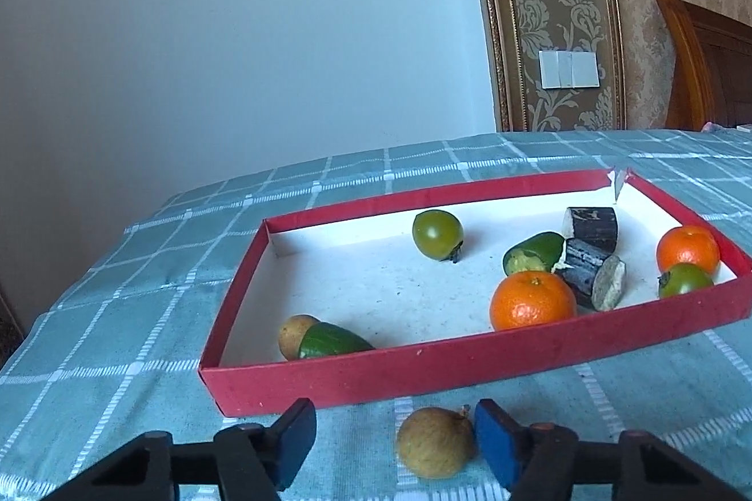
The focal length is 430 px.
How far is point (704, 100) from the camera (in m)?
0.853
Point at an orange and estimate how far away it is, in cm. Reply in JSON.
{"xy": [526, 299], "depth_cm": 19.2}
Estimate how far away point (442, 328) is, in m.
0.235
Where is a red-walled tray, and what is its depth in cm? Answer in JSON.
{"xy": [252, 386], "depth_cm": 18.3}
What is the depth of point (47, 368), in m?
0.262
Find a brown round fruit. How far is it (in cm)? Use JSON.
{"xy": [294, 329], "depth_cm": 21.2}
